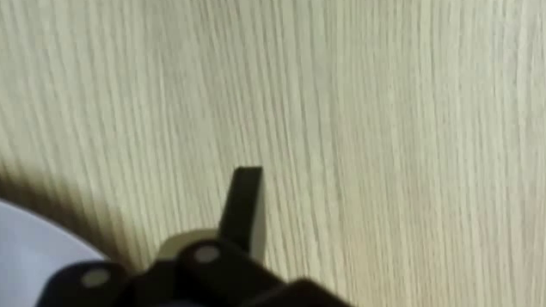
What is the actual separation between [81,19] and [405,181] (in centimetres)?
16.0

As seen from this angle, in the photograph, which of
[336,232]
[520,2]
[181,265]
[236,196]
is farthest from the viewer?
[336,232]

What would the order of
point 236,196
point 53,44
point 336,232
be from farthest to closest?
point 336,232
point 53,44
point 236,196

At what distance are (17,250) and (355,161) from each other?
0.172 meters

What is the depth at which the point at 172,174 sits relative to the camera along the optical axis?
0.299 metres

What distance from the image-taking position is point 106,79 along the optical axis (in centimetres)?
28.2

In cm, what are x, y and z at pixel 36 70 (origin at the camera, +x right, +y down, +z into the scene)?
(-10.3, -3.6, 28.3)

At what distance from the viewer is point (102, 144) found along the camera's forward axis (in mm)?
296

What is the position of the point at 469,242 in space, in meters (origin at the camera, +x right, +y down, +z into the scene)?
(0.095, 0.043, 0.302)

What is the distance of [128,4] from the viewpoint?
266 millimetres

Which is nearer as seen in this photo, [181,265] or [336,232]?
[181,265]

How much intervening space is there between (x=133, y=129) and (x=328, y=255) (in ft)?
0.365

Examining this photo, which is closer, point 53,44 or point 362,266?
point 53,44

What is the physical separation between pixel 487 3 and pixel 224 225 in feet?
0.574

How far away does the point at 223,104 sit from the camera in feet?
0.925

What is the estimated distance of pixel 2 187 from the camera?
31.0 centimetres

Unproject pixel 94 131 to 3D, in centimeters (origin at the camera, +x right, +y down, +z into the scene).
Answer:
(-8.1, -1.0, 29.3)

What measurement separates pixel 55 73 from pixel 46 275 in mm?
108

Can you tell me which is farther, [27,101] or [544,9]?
[27,101]

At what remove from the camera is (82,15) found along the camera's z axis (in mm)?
270

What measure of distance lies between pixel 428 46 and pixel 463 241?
10.0 centimetres

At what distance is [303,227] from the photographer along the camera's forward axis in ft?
1.002

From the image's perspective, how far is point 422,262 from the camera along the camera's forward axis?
0.309 m
